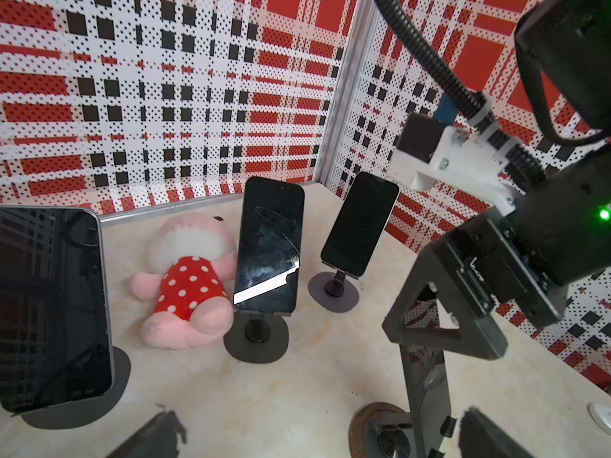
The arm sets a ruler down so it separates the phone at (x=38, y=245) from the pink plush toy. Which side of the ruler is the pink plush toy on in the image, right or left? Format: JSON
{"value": "right"}
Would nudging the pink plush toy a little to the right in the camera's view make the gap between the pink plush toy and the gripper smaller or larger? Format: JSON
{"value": "smaller"}
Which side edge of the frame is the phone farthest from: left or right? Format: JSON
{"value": "right"}
